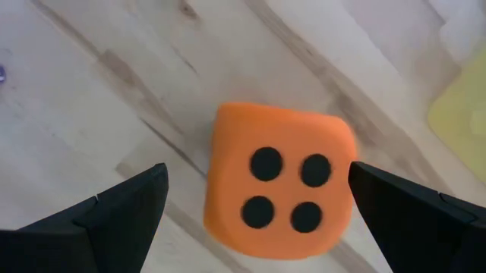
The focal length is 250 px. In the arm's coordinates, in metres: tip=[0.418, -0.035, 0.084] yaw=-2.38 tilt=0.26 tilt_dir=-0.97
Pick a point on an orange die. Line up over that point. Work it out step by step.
Orange die: pixel (279, 197)
Where the gripper would land: (262, 171)
Offset right in the image: about 0.009 m
Offset up in the image: about -0.014 m
Image right, in the arm's axes = (cos(yaw), sin(yaw)) = (cos(-2.38), sin(-2.38)) = (-0.724, -0.690)
Image up, in the arm's axes = (-sin(yaw), cos(yaw)) = (0.690, -0.724)
Move = offset right * image right + offset up * image up = 0.009 * (-0.724, -0.690) + (-0.014) * (0.690, -0.724) = (-0.016, 0.004) m
New position = tip + move = (0.418, -0.035) + (-0.016, 0.004) = (0.402, -0.031) m
Length of the move = sqrt((-0.016)^2 + 0.004^2) = 0.016 m
Lined up to begin with (within 0.02 m)? 0.016 < 0.02, so yes
